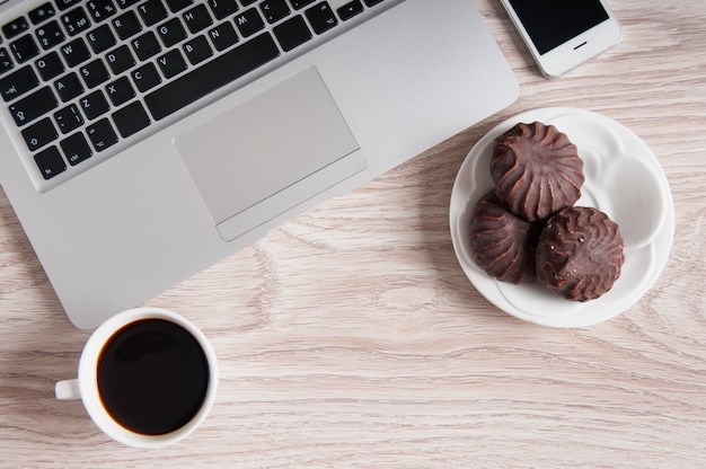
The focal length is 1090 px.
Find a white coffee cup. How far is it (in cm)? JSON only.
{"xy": [146, 378], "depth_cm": 72.1}
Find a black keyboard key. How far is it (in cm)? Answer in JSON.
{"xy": [211, 76], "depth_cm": 72.9}
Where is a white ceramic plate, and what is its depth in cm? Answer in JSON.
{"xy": [605, 191], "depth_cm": 73.8}
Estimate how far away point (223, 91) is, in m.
0.733
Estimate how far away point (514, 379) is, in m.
0.748
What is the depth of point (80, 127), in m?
0.721
